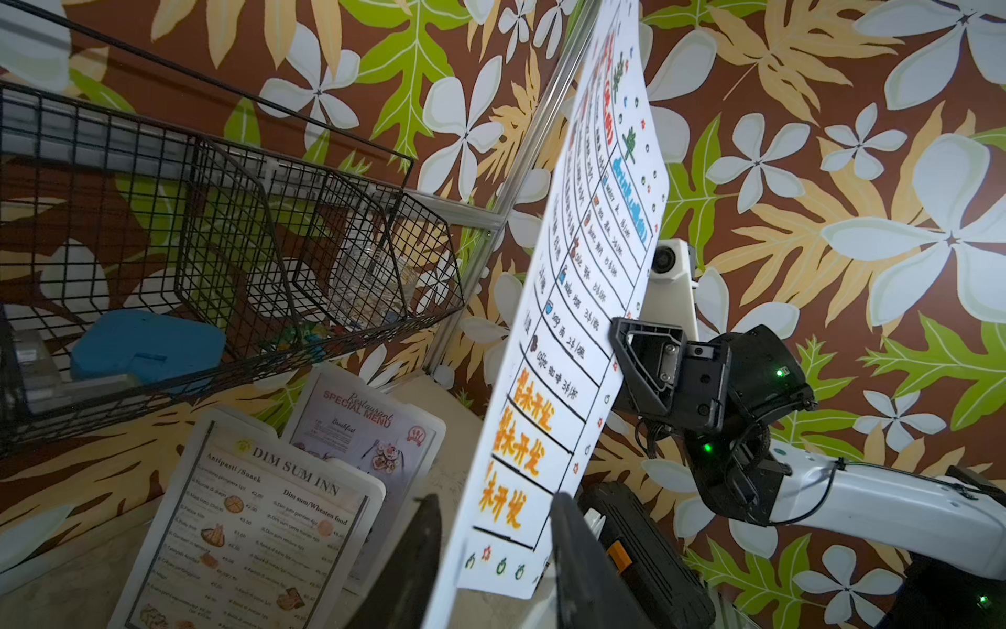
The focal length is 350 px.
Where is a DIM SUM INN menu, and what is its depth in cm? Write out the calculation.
Position in the image: (263, 520)
Opposite edges: (157, 512), (337, 596)
Size in the image = √((337 - 157)² + (596 - 512)²) = 199 px
Real size ≈ 16.6 cm
Distance = focal length × real size / size in the image = 350 × 16.6 / 199 = 29.2 cm
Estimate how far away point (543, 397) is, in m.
0.18
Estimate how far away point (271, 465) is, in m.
0.30
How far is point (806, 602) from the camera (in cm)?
65.2
